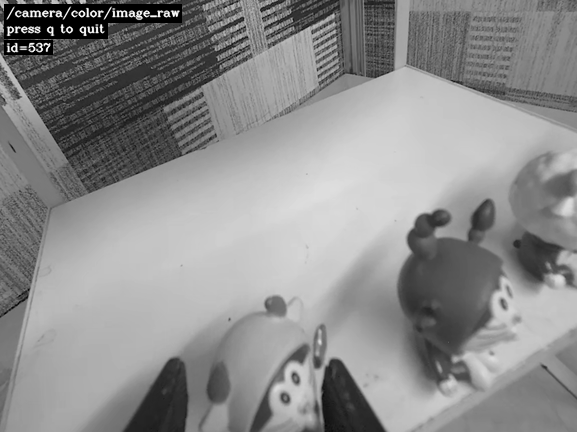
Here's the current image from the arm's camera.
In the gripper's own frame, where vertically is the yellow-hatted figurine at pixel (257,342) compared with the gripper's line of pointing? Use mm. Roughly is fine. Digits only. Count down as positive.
-17
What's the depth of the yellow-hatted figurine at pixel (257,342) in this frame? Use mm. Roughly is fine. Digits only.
84
